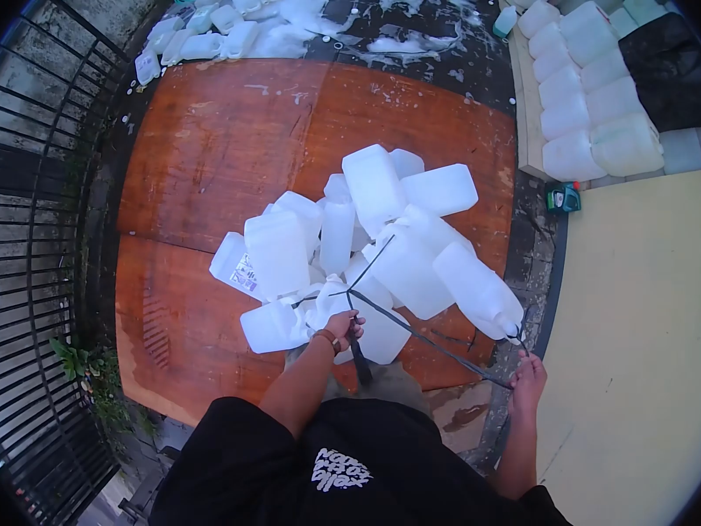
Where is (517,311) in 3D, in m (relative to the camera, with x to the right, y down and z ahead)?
(0.383, 0.112, 0.526)

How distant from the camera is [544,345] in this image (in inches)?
55.77

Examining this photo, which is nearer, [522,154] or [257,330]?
[257,330]

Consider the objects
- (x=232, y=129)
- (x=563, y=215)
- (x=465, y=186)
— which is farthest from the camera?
(x=563, y=215)

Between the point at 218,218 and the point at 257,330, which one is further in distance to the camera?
the point at 218,218

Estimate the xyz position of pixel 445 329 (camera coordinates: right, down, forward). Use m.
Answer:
(0.534, 0.375, 1.413)

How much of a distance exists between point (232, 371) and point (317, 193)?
1.105m

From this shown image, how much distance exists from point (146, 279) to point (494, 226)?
215.4 cm

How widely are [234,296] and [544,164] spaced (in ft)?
6.583

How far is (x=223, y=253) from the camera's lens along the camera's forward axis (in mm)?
892

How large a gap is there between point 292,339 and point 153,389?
1.449 meters

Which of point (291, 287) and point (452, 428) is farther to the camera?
point (452, 428)

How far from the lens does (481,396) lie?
150.9 centimetres

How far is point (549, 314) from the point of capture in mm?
1442

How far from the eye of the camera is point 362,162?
0.909 meters

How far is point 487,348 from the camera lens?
1478 mm

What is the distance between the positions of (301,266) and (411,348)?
88.7cm

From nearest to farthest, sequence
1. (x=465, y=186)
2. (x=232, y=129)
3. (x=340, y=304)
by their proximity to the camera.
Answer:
1. (x=340, y=304)
2. (x=465, y=186)
3. (x=232, y=129)

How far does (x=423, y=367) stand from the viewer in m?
1.443

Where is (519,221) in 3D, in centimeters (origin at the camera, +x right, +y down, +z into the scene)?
(105.3, -26.0, 142.3)

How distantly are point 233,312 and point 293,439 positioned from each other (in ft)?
3.810

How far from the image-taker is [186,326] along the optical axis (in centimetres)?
136.8

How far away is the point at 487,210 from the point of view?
4.556 ft
